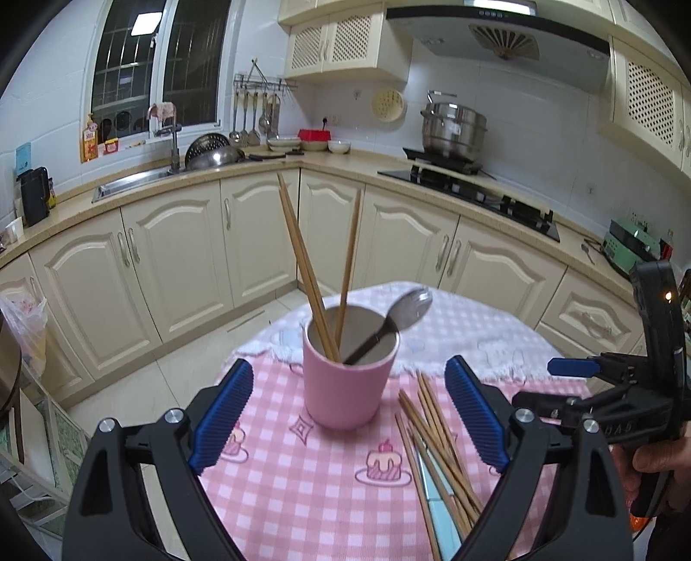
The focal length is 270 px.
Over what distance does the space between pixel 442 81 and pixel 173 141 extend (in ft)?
4.750

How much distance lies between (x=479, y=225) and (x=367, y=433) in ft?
2.494

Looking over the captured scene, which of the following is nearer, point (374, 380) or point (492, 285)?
point (374, 380)

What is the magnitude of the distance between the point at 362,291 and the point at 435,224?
0.565 meters

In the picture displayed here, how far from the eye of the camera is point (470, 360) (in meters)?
0.339

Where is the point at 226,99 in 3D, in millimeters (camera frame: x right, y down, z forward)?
(-748, -1158, 1194)

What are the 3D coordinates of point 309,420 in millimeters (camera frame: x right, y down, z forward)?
(-41, 138, 253)

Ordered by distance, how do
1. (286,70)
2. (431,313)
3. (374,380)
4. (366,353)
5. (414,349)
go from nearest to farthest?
(374,380), (366,353), (414,349), (431,313), (286,70)

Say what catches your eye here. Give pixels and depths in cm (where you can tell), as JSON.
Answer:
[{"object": "pink cup", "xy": [345, 379], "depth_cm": 19.4}, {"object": "plastic bag", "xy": [21, 319]}, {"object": "light-blue utensil", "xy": [438, 496], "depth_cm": 18.3}, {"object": "metal spoon", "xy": [404, 308], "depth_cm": 22.5}, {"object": "pink checked cloth", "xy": [302, 496], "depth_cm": 18.2}, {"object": "stove", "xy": [470, 190], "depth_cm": 85.5}]

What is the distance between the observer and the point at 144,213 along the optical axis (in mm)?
728

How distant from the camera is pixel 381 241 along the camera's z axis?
107.4cm

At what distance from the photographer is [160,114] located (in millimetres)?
793

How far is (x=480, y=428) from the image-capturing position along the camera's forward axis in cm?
7.3

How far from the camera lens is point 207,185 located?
89.4cm

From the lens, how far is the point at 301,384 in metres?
0.290

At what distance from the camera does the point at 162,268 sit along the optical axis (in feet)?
2.887

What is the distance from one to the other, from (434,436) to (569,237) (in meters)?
1.006

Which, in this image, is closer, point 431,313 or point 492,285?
point 431,313
